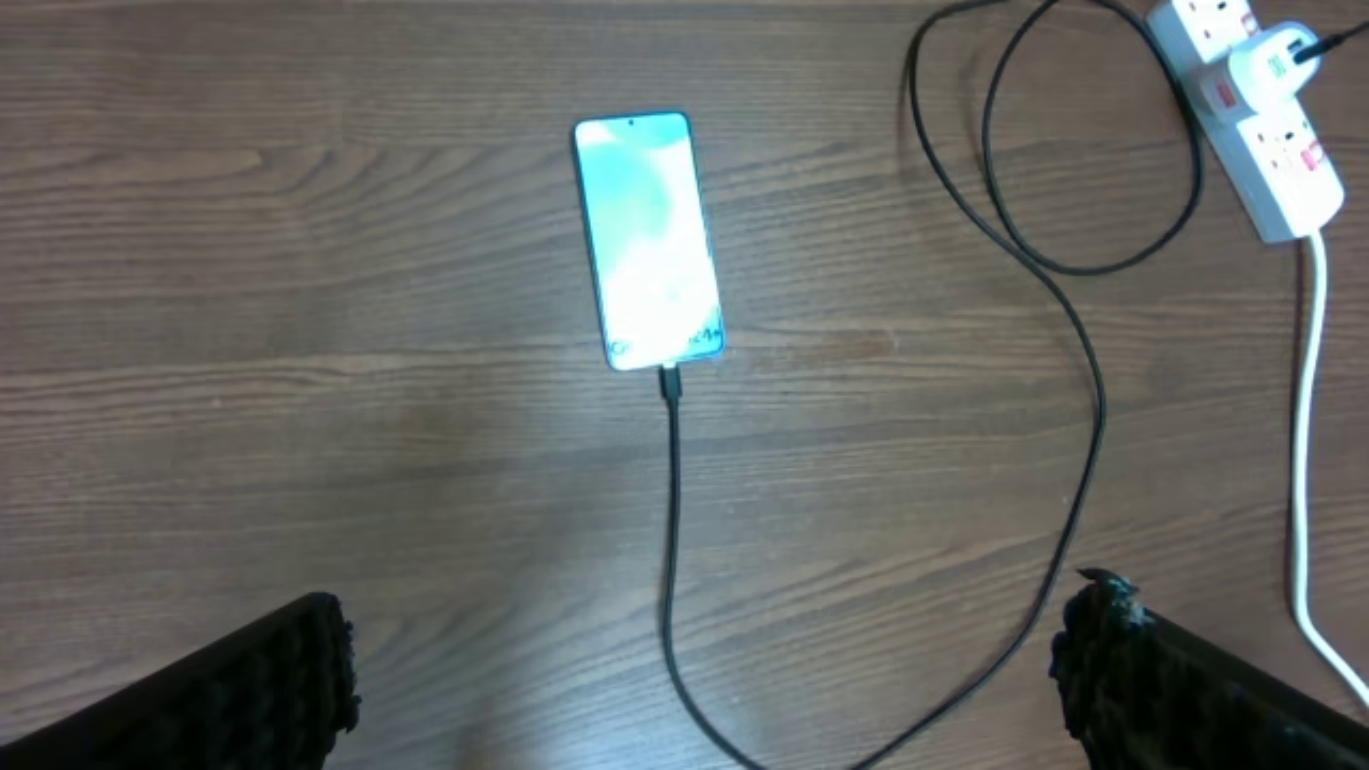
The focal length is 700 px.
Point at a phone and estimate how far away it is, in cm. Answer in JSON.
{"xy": [634, 148], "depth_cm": 43.8}
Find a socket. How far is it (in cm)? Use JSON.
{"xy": [1267, 146], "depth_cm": 50.8}
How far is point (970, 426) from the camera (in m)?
0.490
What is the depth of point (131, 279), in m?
0.391
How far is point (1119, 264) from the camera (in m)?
0.514
